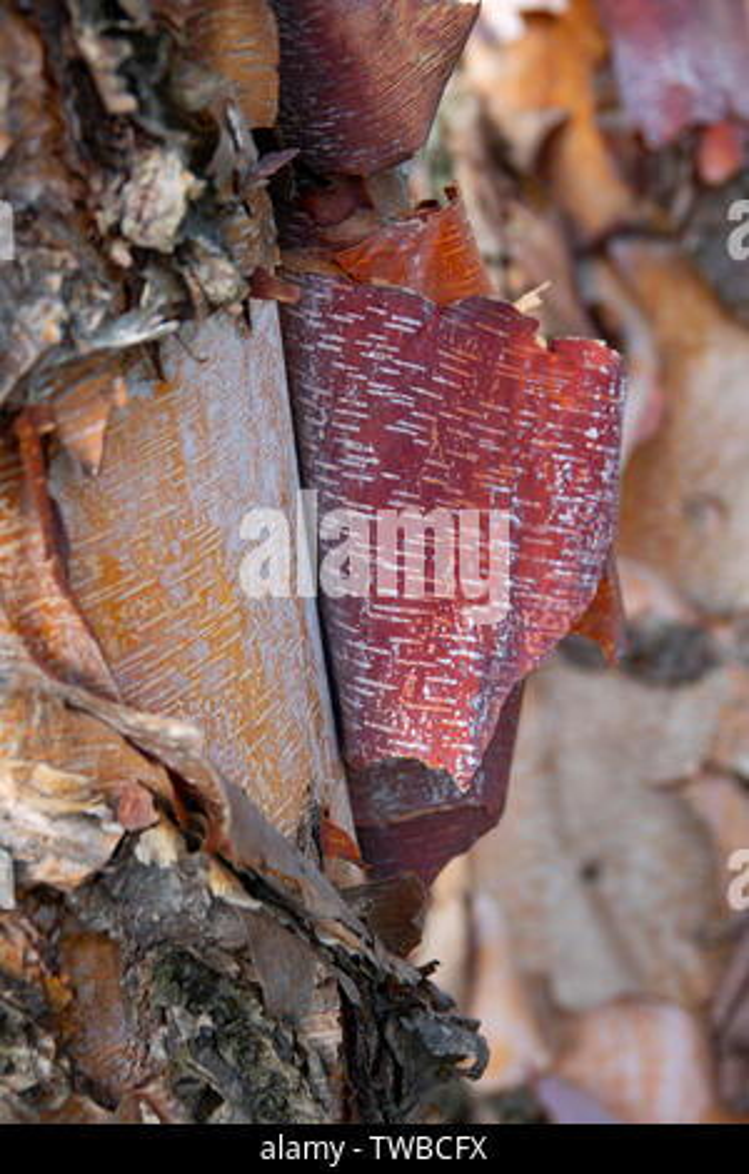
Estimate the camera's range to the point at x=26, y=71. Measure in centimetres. 21.5 cm
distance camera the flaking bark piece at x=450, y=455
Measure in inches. 10.9 in
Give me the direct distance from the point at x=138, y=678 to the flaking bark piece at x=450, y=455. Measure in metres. 0.061 m
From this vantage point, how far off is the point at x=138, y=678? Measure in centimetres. 24.5 cm
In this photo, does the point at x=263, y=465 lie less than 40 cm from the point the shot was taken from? yes
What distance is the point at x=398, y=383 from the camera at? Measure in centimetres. 27.1 cm
